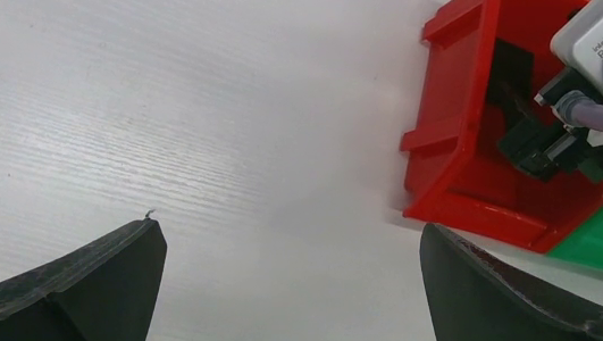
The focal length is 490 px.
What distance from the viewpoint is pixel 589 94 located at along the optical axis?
0.206m

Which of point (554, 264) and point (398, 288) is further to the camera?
point (554, 264)

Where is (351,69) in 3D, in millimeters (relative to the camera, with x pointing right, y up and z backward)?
(36, 72, -356)

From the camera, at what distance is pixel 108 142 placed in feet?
0.966

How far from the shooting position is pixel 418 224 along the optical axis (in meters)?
0.360

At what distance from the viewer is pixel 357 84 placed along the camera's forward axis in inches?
14.02

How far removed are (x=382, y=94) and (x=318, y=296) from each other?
0.495ft

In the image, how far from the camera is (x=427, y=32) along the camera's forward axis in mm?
370

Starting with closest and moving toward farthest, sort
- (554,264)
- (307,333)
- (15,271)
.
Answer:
(15,271), (307,333), (554,264)

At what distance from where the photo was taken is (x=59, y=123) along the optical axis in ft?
0.940

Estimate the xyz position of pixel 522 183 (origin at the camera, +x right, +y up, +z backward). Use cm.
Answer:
(17.5, -1.0, -38.6)

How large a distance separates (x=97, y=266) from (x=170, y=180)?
0.667ft

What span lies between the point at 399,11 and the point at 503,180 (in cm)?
15.5

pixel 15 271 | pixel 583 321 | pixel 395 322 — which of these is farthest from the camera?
pixel 395 322

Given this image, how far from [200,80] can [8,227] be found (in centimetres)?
14.0

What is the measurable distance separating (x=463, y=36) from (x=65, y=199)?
27.2cm

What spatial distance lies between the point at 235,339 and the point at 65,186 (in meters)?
0.137

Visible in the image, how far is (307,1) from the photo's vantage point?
34.9cm

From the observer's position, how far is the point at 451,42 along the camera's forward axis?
0.347m

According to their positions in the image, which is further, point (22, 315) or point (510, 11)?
point (510, 11)

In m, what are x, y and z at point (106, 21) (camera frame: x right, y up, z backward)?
(-0.119, 0.091, -0.302)

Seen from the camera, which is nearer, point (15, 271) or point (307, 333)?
point (15, 271)

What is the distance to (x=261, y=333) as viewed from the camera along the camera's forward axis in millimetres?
313
